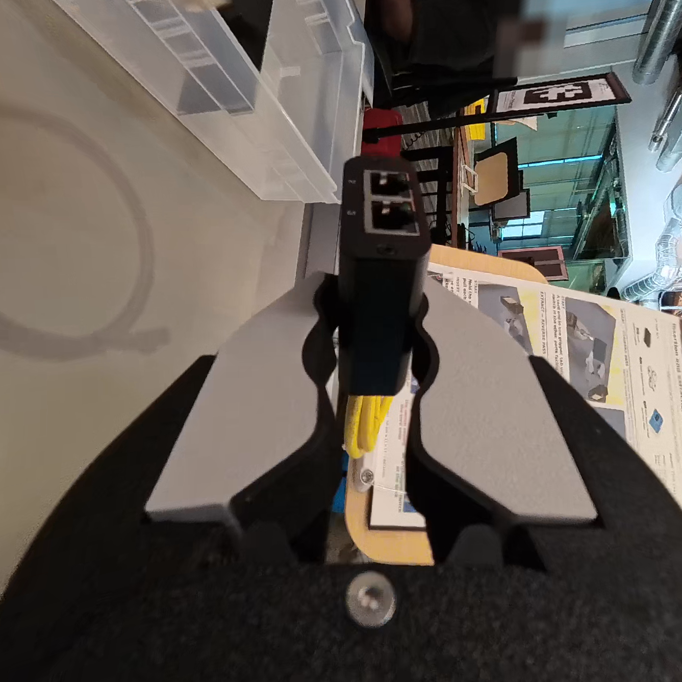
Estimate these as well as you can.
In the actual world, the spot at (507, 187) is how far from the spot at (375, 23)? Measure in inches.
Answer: 71.4 inches
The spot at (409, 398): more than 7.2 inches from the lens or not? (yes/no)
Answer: Yes.
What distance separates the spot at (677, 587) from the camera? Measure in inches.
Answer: 2.1 inches from the camera.
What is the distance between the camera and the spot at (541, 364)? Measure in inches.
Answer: It's roughly 3.5 inches from the lens.
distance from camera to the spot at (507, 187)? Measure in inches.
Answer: It's about 100.7 inches away.
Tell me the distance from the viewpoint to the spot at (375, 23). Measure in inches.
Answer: It's 42.0 inches away.
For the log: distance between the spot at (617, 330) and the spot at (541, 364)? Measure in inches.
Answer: My estimate is 20.4 inches.
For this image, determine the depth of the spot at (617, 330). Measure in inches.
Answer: Roughly 19.7 inches from the viewpoint.
